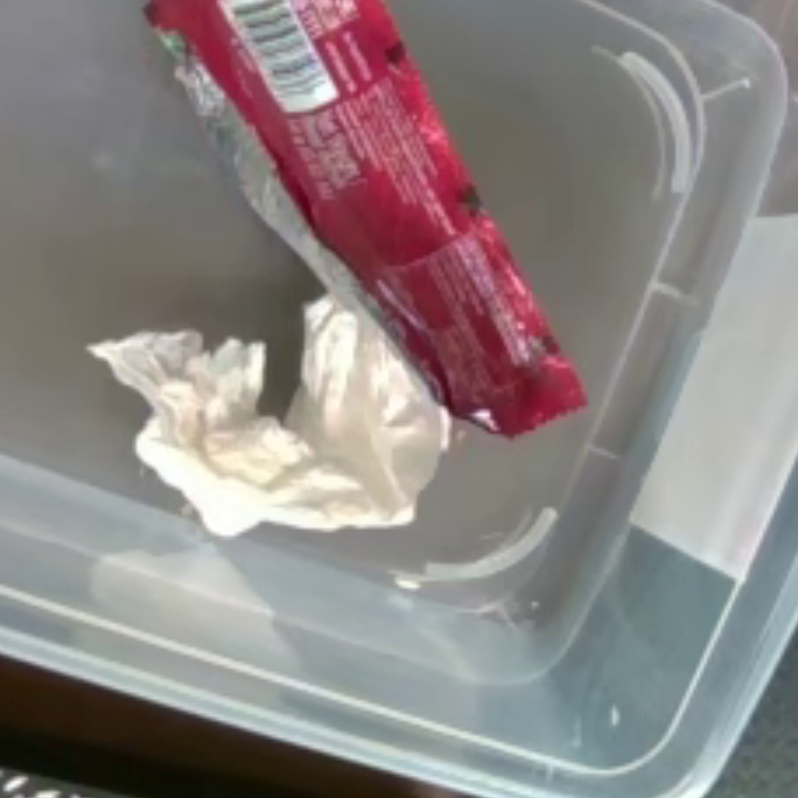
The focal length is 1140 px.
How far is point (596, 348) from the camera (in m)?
0.31
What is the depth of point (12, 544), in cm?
28.2
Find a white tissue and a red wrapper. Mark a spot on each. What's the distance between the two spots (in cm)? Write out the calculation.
White tissue: pixel (323, 474), depth ≈ 27.2 cm
Red wrapper: pixel (274, 26), depth ≈ 27.0 cm
Gap in the image plane ≈ 10.7 cm
Depth gap = 27.2 - 27.0 = 0.2 cm
Total distance = √(gap in the image plane² + depth gap²) = √(10.7² + 0.2²) = 10.7 cm
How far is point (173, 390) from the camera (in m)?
0.27
